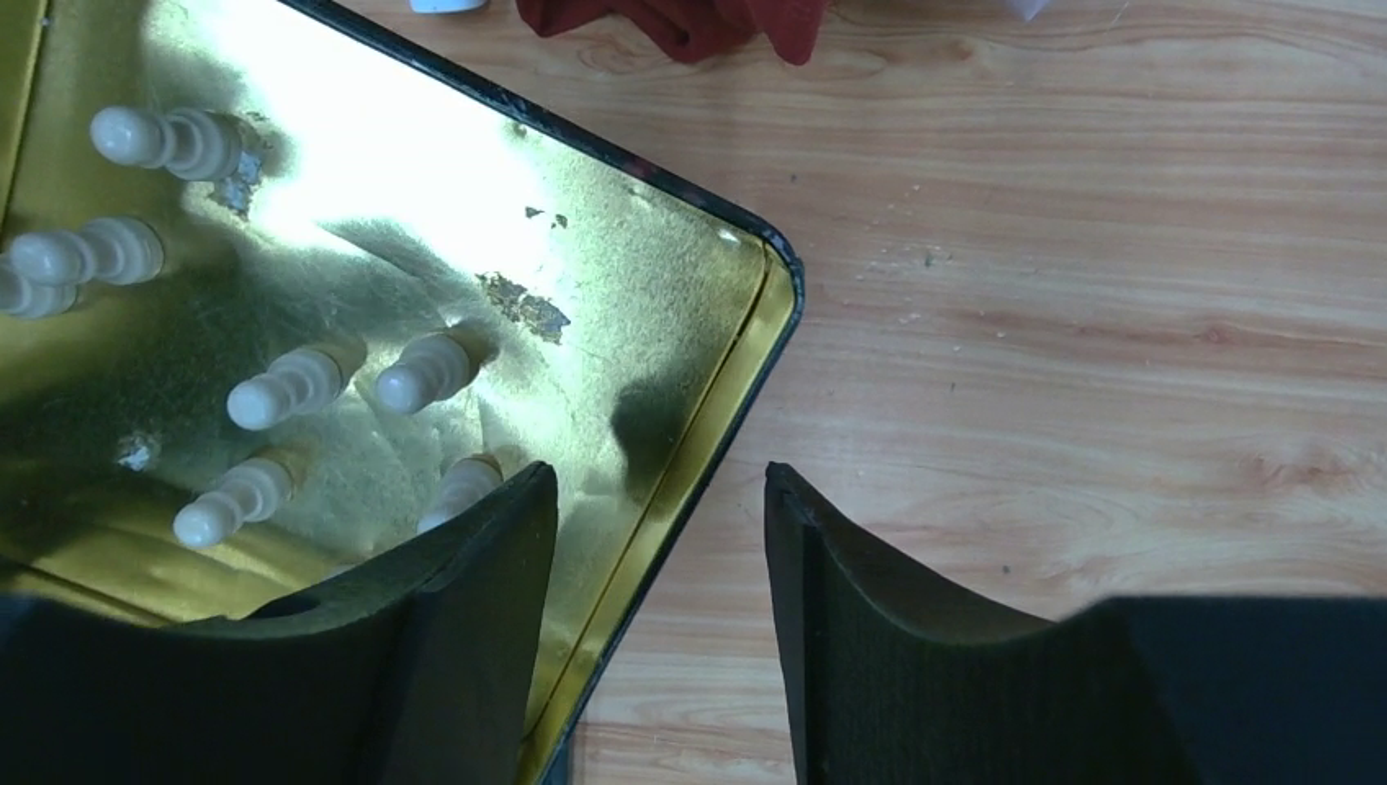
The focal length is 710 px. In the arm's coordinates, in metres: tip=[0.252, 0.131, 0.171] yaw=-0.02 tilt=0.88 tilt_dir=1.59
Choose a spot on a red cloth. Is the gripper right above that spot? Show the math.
Red cloth: at (720, 33)
Where the gripper would land: (669, 467)
Offset right in the image ≈ 0.013 m
Offset up in the image ≈ 0.162 m
Image right, in the arm's axes = (cos(yaw), sin(yaw)) = (cos(-0.02), sin(-0.02)) = (1.000, -0.020)
Image up, in the arm's axes = (-sin(yaw), cos(yaw)) = (0.020, 1.000)
Move = offset right * image right + offset up * image up = 0.013 * (1.000, -0.020) + 0.162 * (0.020, 1.000) = (0.016, 0.162) m
New position = tip + move = (0.252, 0.131) + (0.016, 0.162) = (0.268, 0.293) m
Length of the move = sqrt(0.016^2 + 0.162^2) = 0.163 m
Lined up (within 0.02 m)? 0.163 >= 0.02, so no
